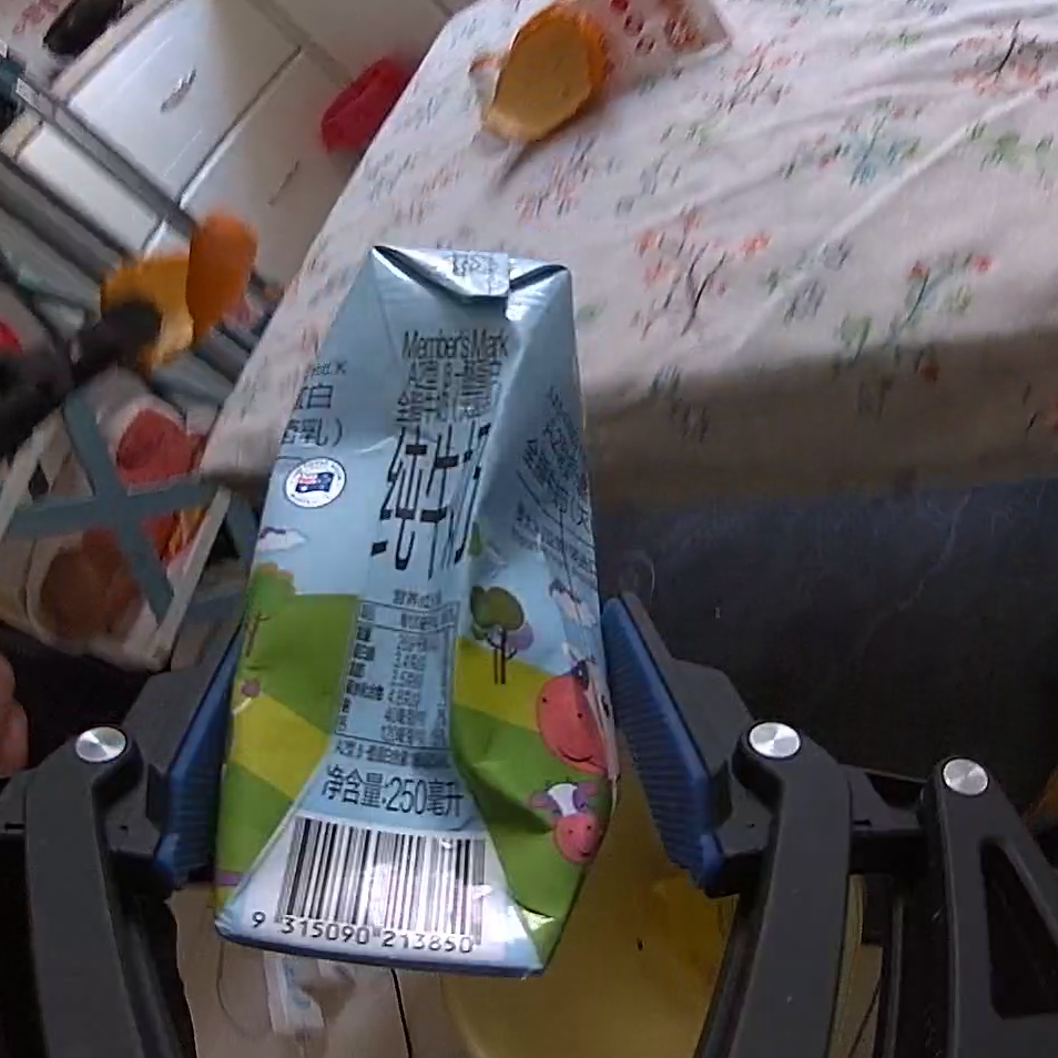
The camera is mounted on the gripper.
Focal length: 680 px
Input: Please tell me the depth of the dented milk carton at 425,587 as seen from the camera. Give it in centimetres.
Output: roughly 9.9 cm
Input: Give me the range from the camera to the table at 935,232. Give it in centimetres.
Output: roughly 14.1 cm
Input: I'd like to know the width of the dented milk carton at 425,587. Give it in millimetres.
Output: roughly 56 mm
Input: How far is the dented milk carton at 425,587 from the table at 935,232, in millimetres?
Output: roughly 162 mm
